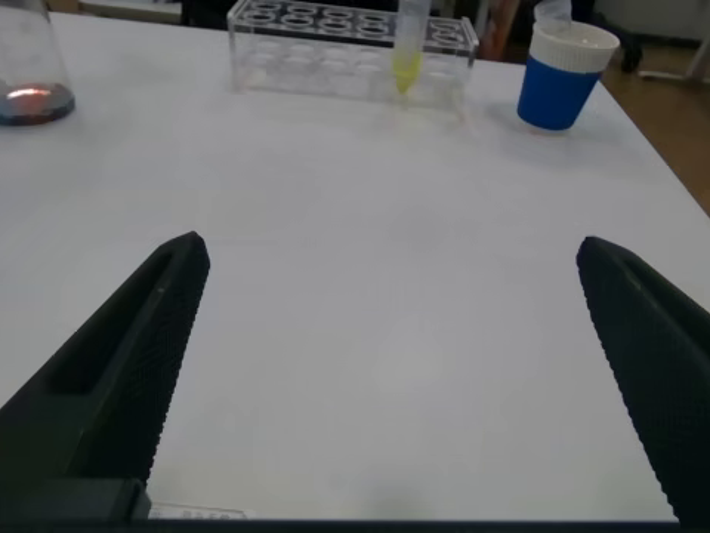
> Depth of the spot at column 660, row 117 from the viewer, in millimetres? Leave out the unit.
2294
> Would the spot at column 707, row 191 be more than 4000 mm from the camera in this shot?
No.
> The spot at column 521, row 54 or the spot at column 423, row 492: which one is farther away from the camera?
spot at column 521, row 54
> Between the spot at column 386, row 261 and the spot at column 160, row 70, which is further from where the shot was taken?
spot at column 160, row 70
> Measure the spot at column 423, row 492 to the spot at column 707, row 191, straight line. In millimetres, please. Leave out the unit.
2130
> Tell me how far into the scene the spot at column 194, row 348 sits, measured from the camera. In millimetres, please. Leave out the unit.
265
